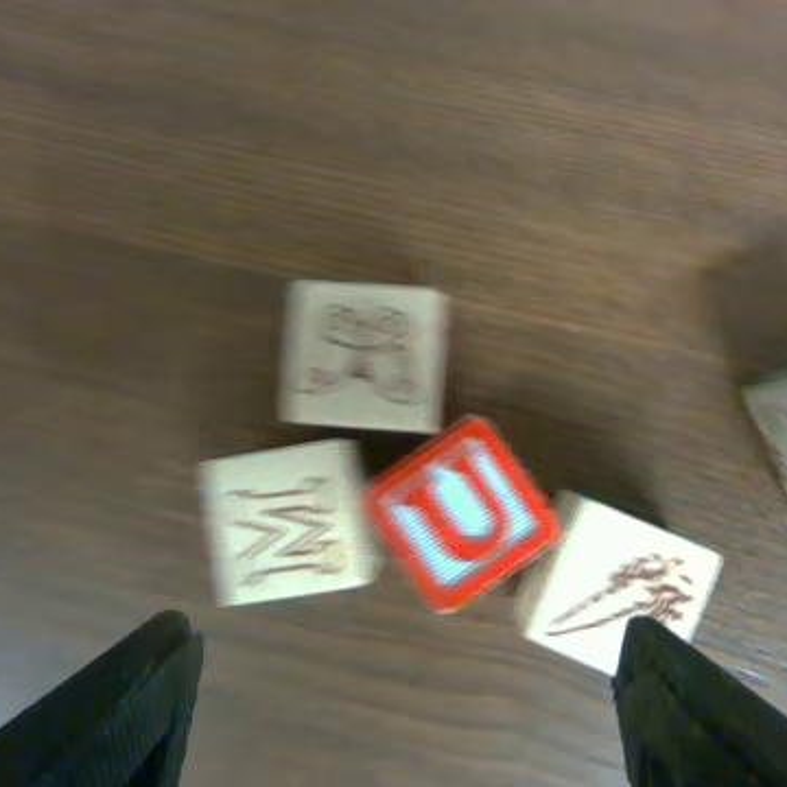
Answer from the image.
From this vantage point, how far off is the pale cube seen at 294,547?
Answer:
Roughly 14.6 cm
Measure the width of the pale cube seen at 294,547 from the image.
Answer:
Roughly 3.2 cm
